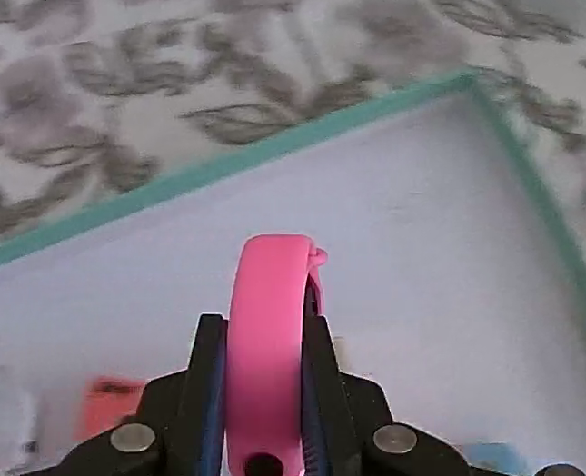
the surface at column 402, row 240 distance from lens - 23.7 cm
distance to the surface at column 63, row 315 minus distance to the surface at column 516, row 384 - 3.6 cm
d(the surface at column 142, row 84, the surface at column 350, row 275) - 15.5 cm
